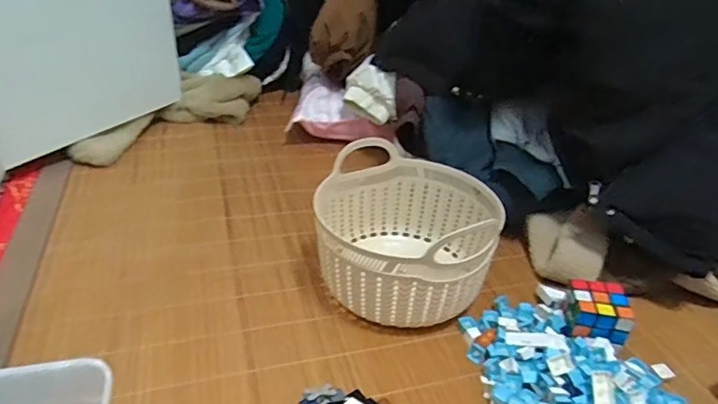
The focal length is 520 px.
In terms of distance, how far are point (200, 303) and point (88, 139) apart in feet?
1.565

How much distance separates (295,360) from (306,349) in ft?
0.062

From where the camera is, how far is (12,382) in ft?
1.307

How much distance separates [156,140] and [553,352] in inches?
30.88

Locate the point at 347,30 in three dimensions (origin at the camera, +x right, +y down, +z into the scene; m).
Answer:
(-0.021, -0.310, 0.932)

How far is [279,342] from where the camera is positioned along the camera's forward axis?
0.588 m

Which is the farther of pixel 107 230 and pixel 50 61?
pixel 50 61

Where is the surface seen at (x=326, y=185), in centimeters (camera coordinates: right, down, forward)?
(-4.1, -2.1, 65.9)

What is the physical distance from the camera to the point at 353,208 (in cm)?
73.0

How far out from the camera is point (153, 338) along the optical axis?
581 mm

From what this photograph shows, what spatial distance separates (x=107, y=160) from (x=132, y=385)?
1.666 feet

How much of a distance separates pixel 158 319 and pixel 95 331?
0.219ft

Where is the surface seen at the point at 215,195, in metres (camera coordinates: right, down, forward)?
(-0.233, -0.011, 0.840)

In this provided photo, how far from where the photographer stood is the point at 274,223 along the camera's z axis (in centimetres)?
78.3

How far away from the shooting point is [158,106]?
104.4cm

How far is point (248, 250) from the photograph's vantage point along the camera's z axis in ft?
2.391

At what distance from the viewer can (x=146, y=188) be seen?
2.753 feet

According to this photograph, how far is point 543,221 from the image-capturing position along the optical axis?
74.0 cm

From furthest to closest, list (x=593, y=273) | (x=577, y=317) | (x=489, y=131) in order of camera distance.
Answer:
(x=489, y=131) → (x=593, y=273) → (x=577, y=317)

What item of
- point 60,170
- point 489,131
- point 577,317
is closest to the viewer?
point 577,317

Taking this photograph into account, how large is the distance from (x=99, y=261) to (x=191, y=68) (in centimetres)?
50.0

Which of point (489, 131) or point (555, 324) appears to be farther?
point (489, 131)
